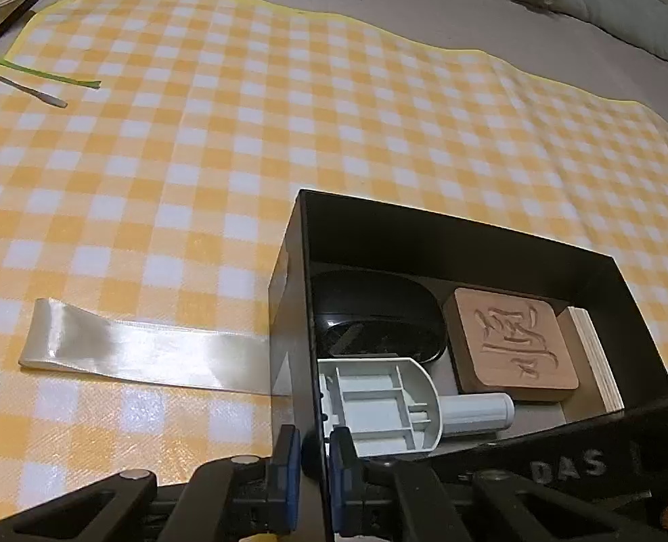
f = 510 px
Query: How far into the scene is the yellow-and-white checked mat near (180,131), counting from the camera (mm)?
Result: 327 mm
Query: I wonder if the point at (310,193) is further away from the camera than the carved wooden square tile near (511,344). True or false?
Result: false
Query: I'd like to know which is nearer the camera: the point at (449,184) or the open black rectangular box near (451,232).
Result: the open black rectangular box near (451,232)
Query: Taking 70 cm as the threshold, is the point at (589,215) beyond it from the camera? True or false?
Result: false
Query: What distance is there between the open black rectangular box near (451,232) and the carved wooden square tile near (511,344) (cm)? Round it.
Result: 7 cm
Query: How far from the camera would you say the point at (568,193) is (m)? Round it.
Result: 0.43 m
